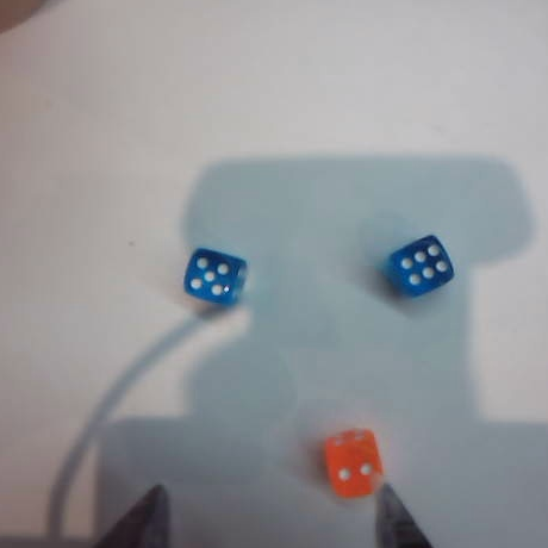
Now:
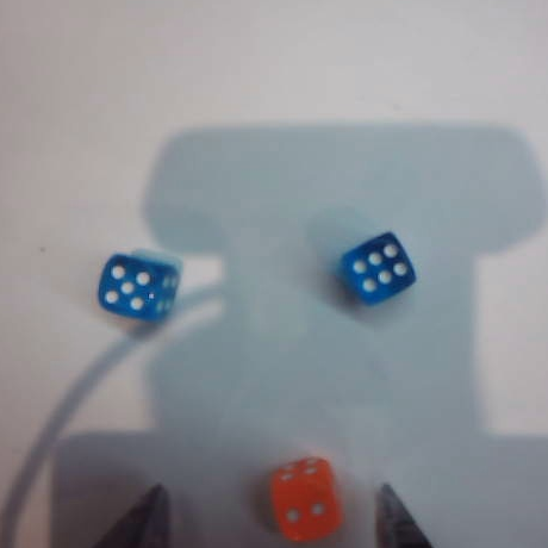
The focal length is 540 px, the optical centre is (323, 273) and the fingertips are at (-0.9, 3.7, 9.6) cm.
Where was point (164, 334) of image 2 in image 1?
[234, 319]
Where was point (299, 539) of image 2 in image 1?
[348, 494]
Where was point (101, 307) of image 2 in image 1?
[186, 293]
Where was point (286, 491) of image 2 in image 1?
[338, 454]
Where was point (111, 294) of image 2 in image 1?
[195, 281]
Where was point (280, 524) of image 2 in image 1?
[333, 480]
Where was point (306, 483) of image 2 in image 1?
[355, 448]
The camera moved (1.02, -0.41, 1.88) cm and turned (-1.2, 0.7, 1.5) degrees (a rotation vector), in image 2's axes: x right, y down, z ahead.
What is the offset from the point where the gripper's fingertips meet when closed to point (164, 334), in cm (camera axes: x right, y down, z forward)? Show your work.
In image 1: (234, 319)
Lens distortion: small
Corrected for the turn = (234, 319) rotated by (1.2, -0.7, -1.5) degrees = (228, 310)
Disparity in x = 228 - 164 = 64 px
Pixels from centre = 228 - 323 = -95 px
Depth = (focal length * move right - pixels from centre * move ahead) / disparity = (540 * 1.02 - (-95) * 1.88) / 64 = (550.8 - (-178.6)) / 64 = 729.4 / 64 = 11.4 cm
Right of the camera = (x - centre x) * depth / focal length = (164 - 323) * 11.4 / 540 = -3.4 cm
Down from the camera = (y - centre y) * depth / focal length = (334 - 273) * 11.4 / 540 = 1.3 cm
Offset = (right, down, depth) - fingertips = (-3.4, 1.3, 11.4) - (-0.9, 3.7, 9.6) = (-2.5, -2.4, 1.8) cm
Between the fingers? no
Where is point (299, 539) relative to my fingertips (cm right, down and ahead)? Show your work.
In image 1: (348, 494)
Lens distortion: small
Corrected for the turn = (348, 494) rotated by (1.2, -0.7, -1.5) degrees = (347, 480)
Disparity in y = 480 - 539 = -59 px
Pixels from centre = 480 - 273 = 207 px
Depth = (focal length * move down - pixels from centre * move ahead) / disparity = (540 * (-0.41) - 207 * 1.88) / (-59) = (-221.4 - 389.16) / (-59) = -610.56 / (-59) = 10.3 cm
Right of the camera = (x - centre x) * depth / focal length = (299 - 323) * 10.3 / 540 = -0.5 cm
Down from the camera = (y - centre y) * depth / focal length = (539 - 273) * 10.3 / 540 = 5.1 cm
Offset = (right, down, depth) - fingertips = (-0.5, 5.1, 10.3) - (-0.9, 3.7, 9.6) = (0.4, 1.4, 0.7) cm
Between the fingers? maybe
